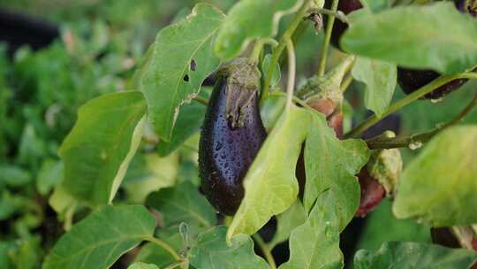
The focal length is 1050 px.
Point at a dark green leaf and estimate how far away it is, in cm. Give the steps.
Pixel: (102, 145)
Opposite edges: (79, 199), (128, 91)
Span in pixels = √((128 - 79)² + (199 - 91)²) = 119 px
Physical span ≈ 12.0 cm
Depth = focal length × physical span / span in pixels = 1050 × 12.0 / 119 = 105.9 cm
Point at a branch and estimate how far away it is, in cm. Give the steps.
Pixel: (408, 101)
Opposite edges: (344, 134), (475, 73)
Span in pixels = √((475 - 344)² + (134 - 73)²) = 145 px
Physical span ≈ 13.2 cm
Depth = focal length × physical span / span in pixels = 1050 × 13.2 / 145 = 95.6 cm
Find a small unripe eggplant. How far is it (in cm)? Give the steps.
Pixel: (230, 135)
Opposite edges: (220, 211), (241, 59)
Span in pixels = √((241 - 220)² + (211 - 59)²) = 153 px
Physical span ≈ 13.0 cm
Depth = focal length × physical span / span in pixels = 1050 × 13.0 / 153 = 89.2 cm
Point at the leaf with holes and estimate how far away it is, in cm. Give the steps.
Pixel: (179, 65)
Opposite edges: (155, 127), (208, 5)
Span in pixels = √((208 - 155)² + (127 - 5)²) = 133 px
Physical span ≈ 11.4 cm
Depth = focal length × physical span / span in pixels = 1050 × 11.4 / 133 = 90.0 cm
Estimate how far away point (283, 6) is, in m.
0.772
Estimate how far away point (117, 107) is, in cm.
103.3
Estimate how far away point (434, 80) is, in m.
0.927
